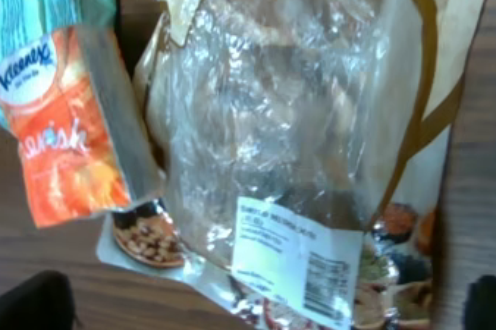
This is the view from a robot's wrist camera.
<question>How wide is the white printed label seen at (295, 257), for grasping purposes?
A: 2 cm
B: 5 cm</question>
<answer>B</answer>
<question>Work out how far the white printed label seen at (295, 257) is from the camera's viewpoint.
A: 17 cm
B: 31 cm
C: 57 cm
D: 106 cm</question>
<answer>A</answer>
